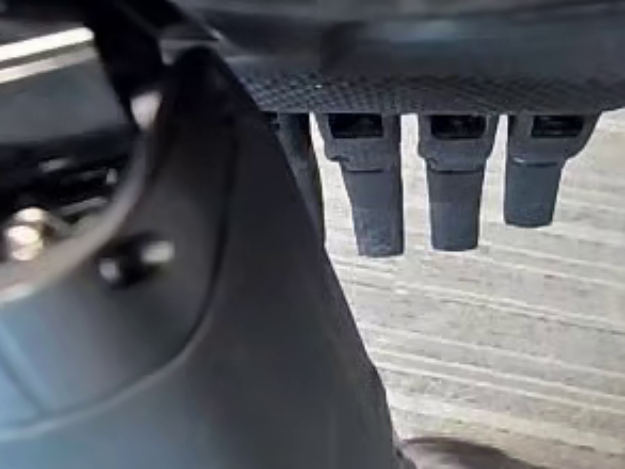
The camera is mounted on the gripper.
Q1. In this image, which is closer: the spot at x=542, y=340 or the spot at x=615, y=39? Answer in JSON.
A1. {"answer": "spot at x=615, y=39"}

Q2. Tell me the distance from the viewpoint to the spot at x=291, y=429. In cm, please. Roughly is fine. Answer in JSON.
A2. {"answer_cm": 7}

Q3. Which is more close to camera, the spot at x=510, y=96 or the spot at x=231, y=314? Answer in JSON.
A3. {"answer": "spot at x=231, y=314"}

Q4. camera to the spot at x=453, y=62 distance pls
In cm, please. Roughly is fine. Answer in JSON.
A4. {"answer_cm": 7}

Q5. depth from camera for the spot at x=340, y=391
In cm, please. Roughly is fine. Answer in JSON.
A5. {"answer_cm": 7}

